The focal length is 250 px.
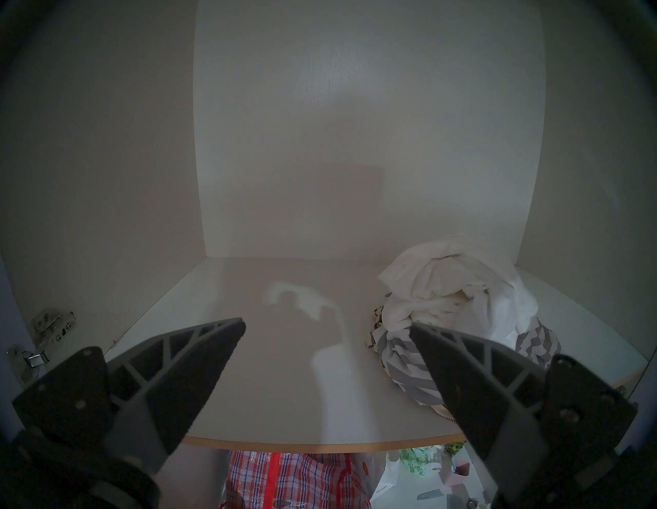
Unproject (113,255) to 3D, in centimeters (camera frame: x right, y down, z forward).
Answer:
(-33.0, 0.4, 34.4)

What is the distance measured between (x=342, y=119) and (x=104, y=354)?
0.664 meters

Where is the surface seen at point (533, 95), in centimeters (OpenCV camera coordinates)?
(58.1, -44.3, 56.3)

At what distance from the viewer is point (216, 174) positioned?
614mm

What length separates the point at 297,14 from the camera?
19.45 inches

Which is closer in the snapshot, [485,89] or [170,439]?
[170,439]

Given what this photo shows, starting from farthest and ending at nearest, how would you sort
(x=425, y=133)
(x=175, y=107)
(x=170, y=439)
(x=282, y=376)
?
(x=425, y=133)
(x=175, y=107)
(x=282, y=376)
(x=170, y=439)

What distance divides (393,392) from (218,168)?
0.613 metres

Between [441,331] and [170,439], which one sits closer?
[170,439]

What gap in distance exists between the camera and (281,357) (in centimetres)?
34.9

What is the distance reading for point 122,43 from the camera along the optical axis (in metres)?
0.278

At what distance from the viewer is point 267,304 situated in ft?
1.582

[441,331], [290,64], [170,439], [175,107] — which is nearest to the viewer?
[170,439]

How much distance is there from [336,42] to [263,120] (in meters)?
0.251

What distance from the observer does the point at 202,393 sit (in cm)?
7.7

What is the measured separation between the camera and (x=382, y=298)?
1.701 ft

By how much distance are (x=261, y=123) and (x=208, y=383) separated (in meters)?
0.625

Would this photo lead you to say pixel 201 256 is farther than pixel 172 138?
Yes

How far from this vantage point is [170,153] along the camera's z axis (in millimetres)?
485

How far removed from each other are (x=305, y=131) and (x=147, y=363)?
0.618m

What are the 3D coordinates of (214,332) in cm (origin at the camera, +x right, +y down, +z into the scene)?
(-4.0, 2.8, 8.6)

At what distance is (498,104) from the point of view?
0.578 metres

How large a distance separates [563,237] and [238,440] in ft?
2.678
